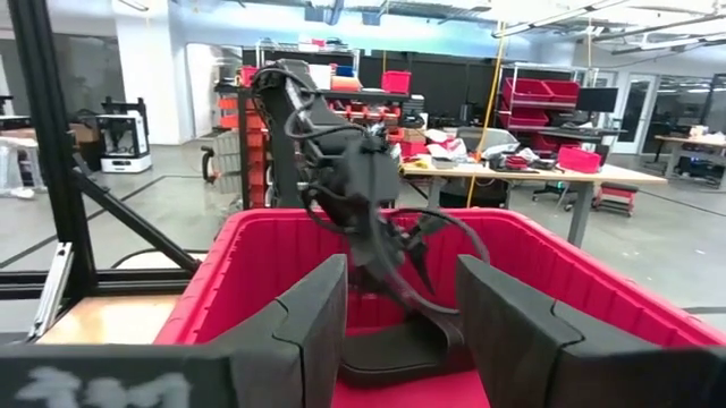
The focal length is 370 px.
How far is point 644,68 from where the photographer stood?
5.175 m

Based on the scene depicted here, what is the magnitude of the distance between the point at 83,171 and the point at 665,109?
6737 millimetres

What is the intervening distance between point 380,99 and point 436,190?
2.769 feet

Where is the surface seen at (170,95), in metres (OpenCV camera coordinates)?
(-2.695, -1.529, 5.065)

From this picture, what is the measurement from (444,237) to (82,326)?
0.583 metres

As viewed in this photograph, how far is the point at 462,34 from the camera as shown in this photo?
4965 millimetres

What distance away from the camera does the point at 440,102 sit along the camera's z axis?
14.957 feet

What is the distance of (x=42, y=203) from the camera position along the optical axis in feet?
11.283

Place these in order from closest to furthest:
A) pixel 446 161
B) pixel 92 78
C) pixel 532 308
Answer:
pixel 532 308 → pixel 446 161 → pixel 92 78

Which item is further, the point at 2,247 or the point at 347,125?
the point at 2,247

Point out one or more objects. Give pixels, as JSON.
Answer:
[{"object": "bin", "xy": [403, 266]}]

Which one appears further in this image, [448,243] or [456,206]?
[456,206]

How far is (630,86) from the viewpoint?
521.7 cm

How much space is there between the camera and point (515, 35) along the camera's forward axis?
16.919 feet

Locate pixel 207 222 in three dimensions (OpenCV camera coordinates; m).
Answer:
(-1.349, 0.146, 3.134)

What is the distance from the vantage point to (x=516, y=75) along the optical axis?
4499 mm

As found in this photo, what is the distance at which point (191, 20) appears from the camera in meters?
4.863

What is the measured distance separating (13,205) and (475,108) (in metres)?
4.897
